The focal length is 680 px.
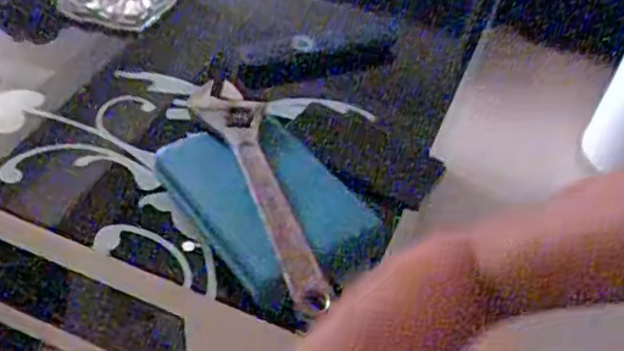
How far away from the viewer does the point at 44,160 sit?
65.5 cm

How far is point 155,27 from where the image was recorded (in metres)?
0.809

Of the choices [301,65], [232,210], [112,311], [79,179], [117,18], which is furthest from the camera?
[301,65]

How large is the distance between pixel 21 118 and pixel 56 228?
0.462 ft

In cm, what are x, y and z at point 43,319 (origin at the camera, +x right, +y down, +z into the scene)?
(-29.9, 16.1, 75.1)

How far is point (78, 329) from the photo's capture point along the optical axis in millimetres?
734

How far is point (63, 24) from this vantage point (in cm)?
83.1

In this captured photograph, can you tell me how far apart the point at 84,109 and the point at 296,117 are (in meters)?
0.388

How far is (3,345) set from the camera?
31.24 inches

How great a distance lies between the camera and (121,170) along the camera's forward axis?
648 millimetres

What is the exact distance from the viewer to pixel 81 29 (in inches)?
32.58

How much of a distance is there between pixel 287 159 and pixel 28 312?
1.181 ft

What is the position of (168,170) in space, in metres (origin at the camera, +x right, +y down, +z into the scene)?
(-0.132, -0.005, 0.622)

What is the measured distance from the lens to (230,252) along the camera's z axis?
1.845ft

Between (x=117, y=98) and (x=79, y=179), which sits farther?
(x=117, y=98)

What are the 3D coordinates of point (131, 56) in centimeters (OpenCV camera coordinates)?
(-23.1, -15.2, 86.5)

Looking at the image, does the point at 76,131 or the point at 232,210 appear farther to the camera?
the point at 76,131

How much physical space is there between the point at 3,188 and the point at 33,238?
0.057 meters

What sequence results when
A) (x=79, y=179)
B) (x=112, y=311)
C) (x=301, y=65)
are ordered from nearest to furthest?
(x=79, y=179) < (x=112, y=311) < (x=301, y=65)

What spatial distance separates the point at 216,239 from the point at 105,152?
0.169m

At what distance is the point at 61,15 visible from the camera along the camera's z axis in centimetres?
81.2

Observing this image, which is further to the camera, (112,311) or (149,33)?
(149,33)

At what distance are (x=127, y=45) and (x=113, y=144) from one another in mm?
225
